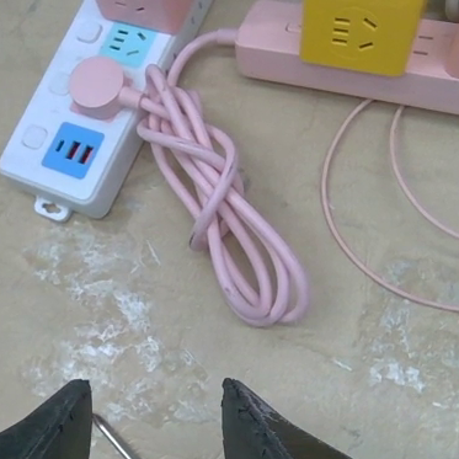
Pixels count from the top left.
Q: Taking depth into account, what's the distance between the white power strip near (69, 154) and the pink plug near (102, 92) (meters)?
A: About 0.044 metres, straight-line.
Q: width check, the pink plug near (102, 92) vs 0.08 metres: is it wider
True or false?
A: False.
